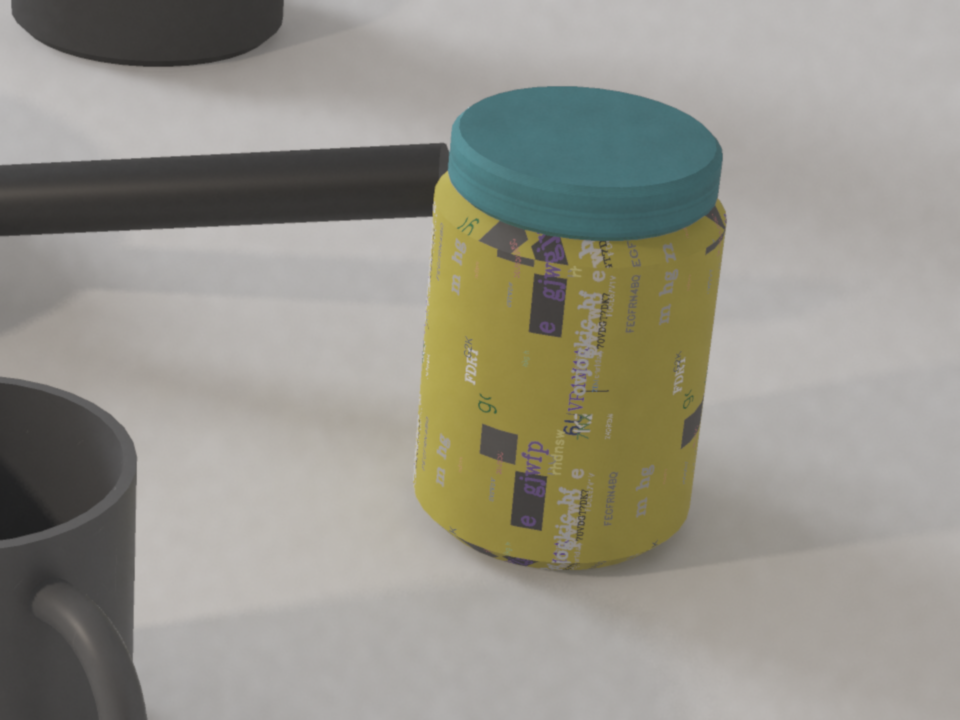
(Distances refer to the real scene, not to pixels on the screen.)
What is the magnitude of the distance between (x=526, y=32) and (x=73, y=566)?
553 mm

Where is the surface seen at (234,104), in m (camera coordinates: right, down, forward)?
(-0.091, -0.095, 1.008)

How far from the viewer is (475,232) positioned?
27.38 inches

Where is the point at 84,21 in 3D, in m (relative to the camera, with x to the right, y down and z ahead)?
(-0.150, -0.128, 1.025)

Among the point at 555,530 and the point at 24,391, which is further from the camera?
the point at 555,530

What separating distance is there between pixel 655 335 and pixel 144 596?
5.88 inches

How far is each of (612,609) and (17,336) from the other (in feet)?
0.73

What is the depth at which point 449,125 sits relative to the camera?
3.300 feet

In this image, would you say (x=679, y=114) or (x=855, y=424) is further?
(x=855, y=424)

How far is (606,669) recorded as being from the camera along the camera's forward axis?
2.272 ft

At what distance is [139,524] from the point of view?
0.74m

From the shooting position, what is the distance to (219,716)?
661mm

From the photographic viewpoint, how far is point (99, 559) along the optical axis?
1.946ft

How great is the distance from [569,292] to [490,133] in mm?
50

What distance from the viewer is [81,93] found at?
39.61 inches

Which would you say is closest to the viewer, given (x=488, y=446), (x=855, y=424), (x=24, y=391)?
(x=24, y=391)

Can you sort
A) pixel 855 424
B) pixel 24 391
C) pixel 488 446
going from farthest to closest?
pixel 855 424
pixel 488 446
pixel 24 391

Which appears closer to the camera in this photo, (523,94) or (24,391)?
(24,391)

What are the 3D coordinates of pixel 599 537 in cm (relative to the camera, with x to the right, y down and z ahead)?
(3.2, 4.7, 72.4)

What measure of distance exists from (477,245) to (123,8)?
0.37 meters

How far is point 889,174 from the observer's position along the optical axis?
3.269 ft

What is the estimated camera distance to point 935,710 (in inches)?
27.06
